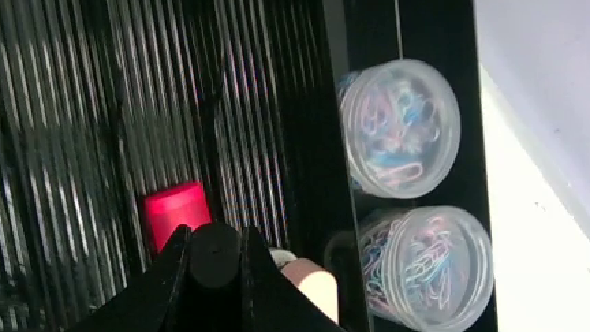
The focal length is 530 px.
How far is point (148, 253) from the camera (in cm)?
22.7
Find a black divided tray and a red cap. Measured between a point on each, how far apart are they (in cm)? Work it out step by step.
Black divided tray: pixel (47, 38), depth ≈ 21.0 cm
Red cap: pixel (179, 205), depth ≈ 22.2 cm
Gap in the image plane ≈ 8.4 cm
Depth gap = 22.2 - 21.0 = 1.2 cm
Straight-line distance = sqrt(gap in the image plane^2 + depth gap^2) = sqrt(8.4^2 + 1.2^2) = 8.5 cm
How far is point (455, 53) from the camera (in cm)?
25.8
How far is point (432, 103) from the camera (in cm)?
23.8
